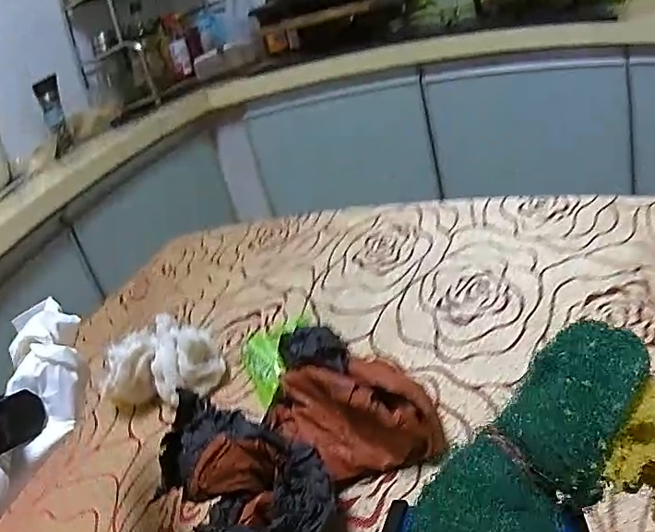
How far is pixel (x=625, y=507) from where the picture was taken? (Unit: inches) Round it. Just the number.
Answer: 7
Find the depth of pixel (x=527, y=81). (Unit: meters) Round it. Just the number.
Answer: 0.92
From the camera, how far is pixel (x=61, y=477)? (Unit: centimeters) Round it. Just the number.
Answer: 33
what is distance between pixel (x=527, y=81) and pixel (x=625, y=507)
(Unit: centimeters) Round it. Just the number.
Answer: 87
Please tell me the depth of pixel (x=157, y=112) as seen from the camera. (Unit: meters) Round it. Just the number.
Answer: 1.09
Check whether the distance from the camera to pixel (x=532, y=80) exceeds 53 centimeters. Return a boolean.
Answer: True
